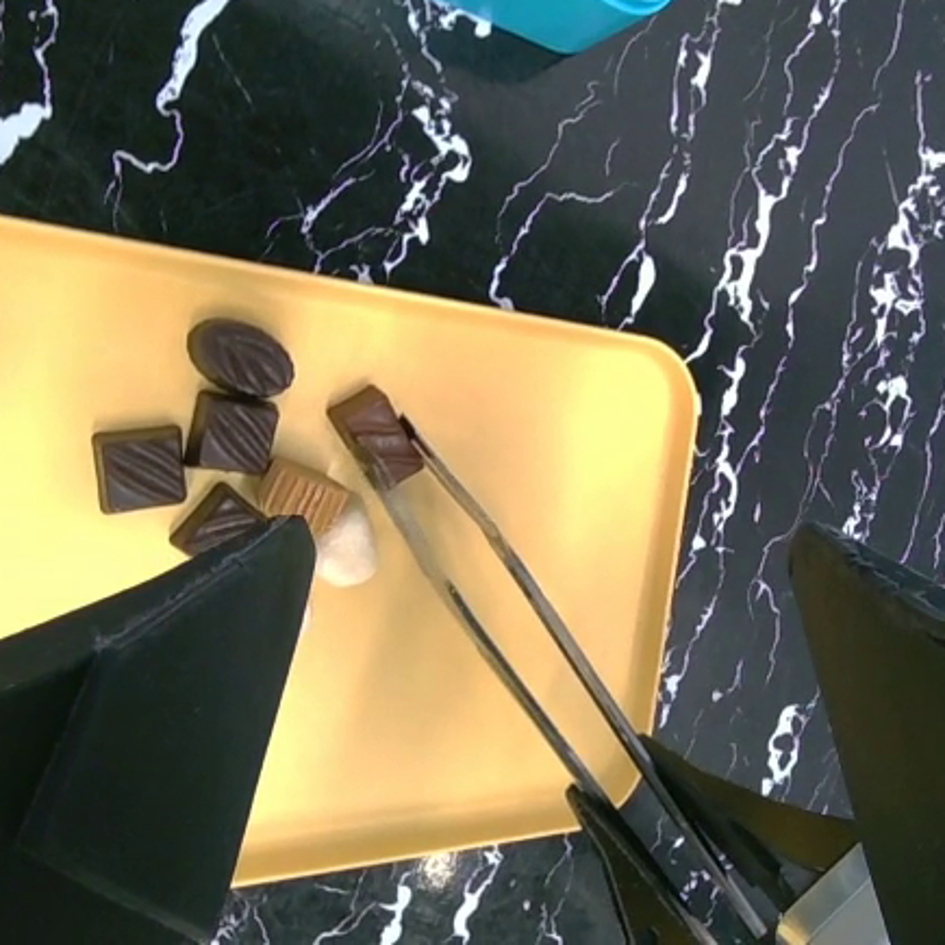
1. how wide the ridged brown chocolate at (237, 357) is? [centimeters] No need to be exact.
approx. 2 cm
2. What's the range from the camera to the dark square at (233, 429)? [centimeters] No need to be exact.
approx. 28 cm
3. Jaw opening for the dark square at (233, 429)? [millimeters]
approx. 25 mm
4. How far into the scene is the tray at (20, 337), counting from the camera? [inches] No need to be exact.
approx. 10 in
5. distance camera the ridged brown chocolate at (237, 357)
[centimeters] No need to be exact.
approx. 28 cm
